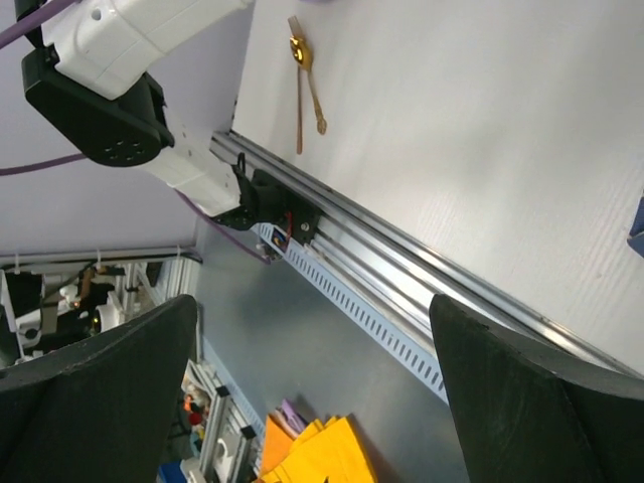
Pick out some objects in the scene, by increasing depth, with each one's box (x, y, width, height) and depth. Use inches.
dark blue cloth: [627, 197, 17, 60]; 12.5 in
yellow cloth: [262, 418, 114, 65]; 23.4 in
gold spoon: [289, 16, 38, 119]; 24.0 in
yellow cloth: [261, 415, 32, 60]; 26.9 in

